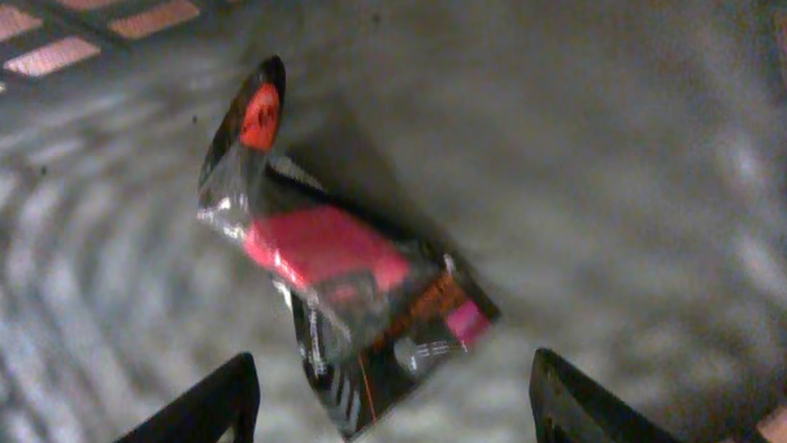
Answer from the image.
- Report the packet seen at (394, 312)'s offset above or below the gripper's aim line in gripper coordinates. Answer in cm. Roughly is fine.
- down by 3 cm
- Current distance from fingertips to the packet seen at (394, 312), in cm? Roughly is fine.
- roughly 7 cm
